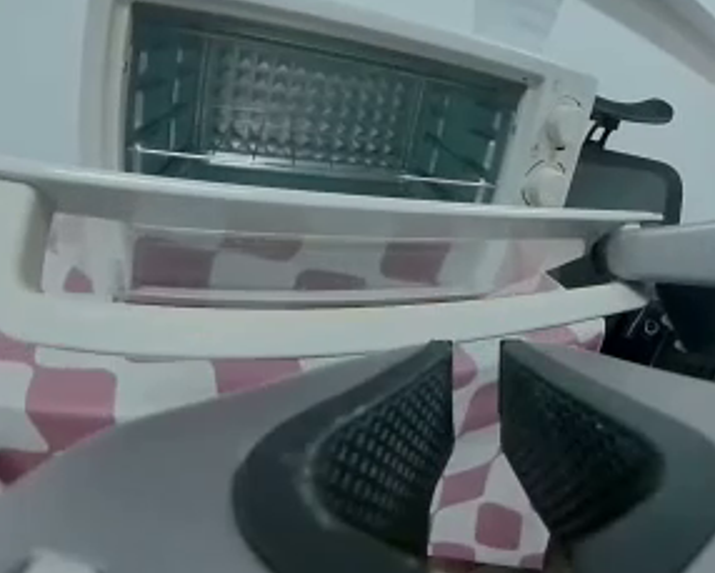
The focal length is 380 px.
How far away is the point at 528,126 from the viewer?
0.941 feet

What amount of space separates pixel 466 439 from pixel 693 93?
167.8cm

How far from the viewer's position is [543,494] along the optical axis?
0.314 ft

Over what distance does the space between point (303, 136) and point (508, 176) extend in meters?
0.295

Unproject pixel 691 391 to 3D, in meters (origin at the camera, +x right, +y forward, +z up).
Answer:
(0.071, 0.066, -0.030)

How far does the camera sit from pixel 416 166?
1.662 feet

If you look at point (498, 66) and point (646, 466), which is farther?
point (498, 66)

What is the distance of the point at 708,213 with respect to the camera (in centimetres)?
145.6

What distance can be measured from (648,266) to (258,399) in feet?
0.529

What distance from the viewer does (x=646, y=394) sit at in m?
0.071

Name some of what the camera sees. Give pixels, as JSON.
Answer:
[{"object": "wire rack", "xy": [318, 106]}, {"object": "door", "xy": [291, 201]}]

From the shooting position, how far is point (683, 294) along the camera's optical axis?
0.515ft

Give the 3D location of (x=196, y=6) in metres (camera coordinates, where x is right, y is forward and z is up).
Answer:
(-0.120, 0.208, 0.173)

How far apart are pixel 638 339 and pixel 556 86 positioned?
1.689 feet

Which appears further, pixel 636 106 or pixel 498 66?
pixel 636 106

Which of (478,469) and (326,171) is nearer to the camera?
(478,469)

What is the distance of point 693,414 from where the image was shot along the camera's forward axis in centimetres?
6.0

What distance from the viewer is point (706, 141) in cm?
117.7
